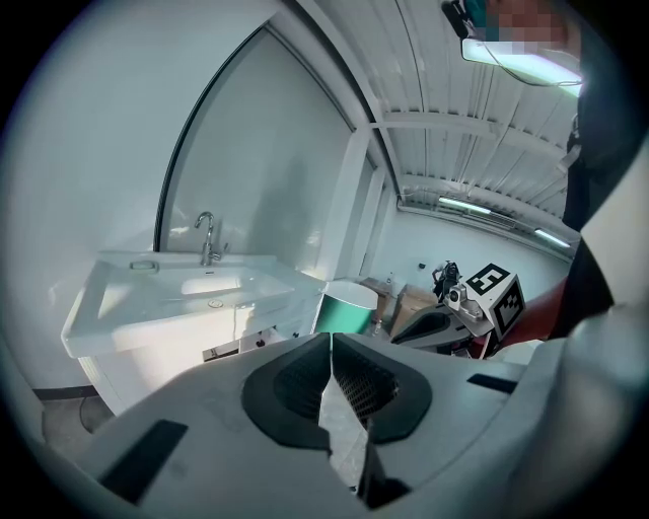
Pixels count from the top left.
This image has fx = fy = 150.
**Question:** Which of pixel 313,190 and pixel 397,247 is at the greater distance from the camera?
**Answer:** pixel 397,247

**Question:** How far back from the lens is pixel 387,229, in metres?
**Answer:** 3.64

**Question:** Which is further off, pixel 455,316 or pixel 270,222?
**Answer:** pixel 270,222

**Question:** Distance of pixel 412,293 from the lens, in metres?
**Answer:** 2.14

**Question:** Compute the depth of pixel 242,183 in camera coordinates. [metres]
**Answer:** 0.82

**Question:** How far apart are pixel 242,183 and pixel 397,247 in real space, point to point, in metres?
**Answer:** 4.16

